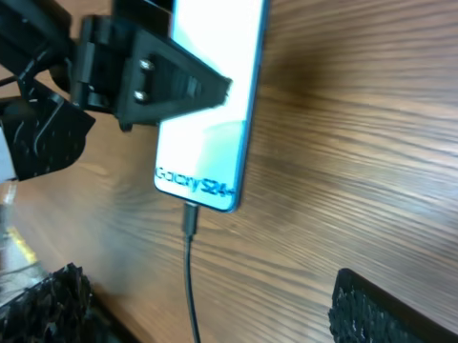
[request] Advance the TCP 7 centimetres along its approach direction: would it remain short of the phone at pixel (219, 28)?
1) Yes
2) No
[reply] 1
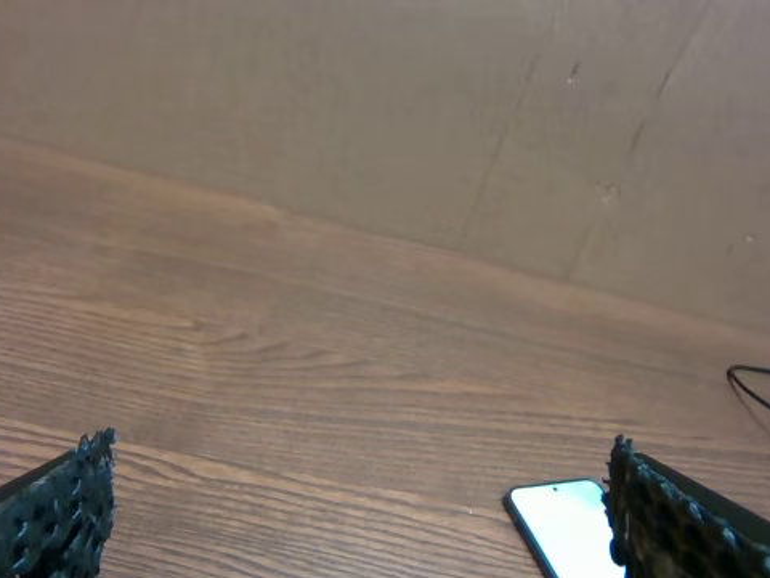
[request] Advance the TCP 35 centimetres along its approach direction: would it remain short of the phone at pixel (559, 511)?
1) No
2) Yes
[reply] 1
